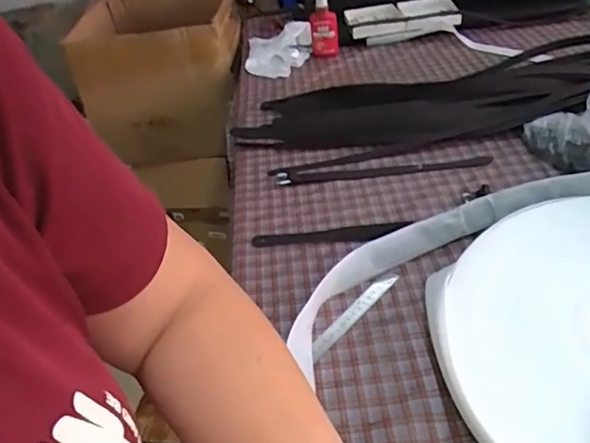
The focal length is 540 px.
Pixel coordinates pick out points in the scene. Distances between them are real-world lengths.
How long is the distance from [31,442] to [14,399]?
1.6cm

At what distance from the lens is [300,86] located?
1.097m

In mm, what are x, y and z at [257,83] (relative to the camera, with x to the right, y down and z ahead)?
(-79, -294, 1156)

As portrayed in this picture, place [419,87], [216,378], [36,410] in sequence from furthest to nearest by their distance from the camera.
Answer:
[419,87], [216,378], [36,410]

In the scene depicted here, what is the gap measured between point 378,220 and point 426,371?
0.845ft

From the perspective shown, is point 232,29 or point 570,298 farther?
point 232,29

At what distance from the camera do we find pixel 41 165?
217 millimetres

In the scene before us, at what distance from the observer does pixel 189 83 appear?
4.256ft

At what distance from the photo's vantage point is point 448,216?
0.688 meters

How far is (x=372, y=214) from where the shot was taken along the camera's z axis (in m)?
0.763

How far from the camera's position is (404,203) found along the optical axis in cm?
77.6

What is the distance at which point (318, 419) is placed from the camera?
0.284 m

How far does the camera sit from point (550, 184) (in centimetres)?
67.0

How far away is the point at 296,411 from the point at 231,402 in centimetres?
3.4

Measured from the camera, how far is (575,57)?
3.421ft

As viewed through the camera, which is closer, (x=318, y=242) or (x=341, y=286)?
(x=341, y=286)

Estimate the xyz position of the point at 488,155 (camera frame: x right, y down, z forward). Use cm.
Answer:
(29.9, -10.2, 83.9)

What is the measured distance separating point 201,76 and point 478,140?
66.8 centimetres

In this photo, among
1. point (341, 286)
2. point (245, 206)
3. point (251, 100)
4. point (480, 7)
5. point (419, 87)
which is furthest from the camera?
point (480, 7)

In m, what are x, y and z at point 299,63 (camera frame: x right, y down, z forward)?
(0.009, -0.353, 1.213)

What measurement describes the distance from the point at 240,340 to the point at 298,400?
0.144ft

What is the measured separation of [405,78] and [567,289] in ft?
2.007

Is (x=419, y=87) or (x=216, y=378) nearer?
(x=216, y=378)
